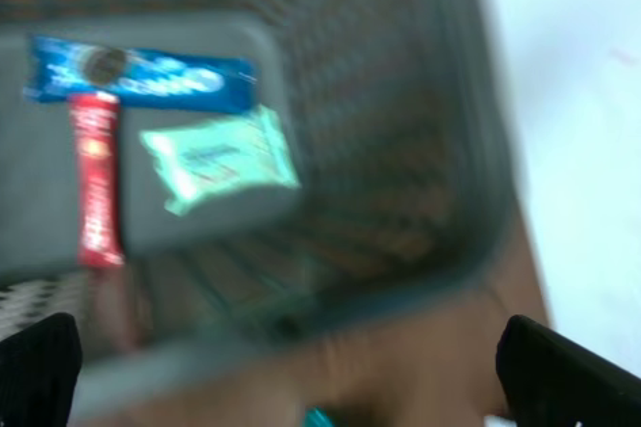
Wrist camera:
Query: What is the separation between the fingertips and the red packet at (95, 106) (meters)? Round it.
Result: 0.36 m
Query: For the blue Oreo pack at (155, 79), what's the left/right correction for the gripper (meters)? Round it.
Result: 0.12 m to the left
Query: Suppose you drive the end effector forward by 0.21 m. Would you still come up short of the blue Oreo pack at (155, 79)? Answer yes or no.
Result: yes
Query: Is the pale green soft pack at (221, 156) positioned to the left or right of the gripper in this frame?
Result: left
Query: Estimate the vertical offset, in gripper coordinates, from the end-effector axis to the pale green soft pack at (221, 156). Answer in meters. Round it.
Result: 0.09 m down
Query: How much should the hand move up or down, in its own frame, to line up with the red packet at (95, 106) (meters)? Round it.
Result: 0.04 m down
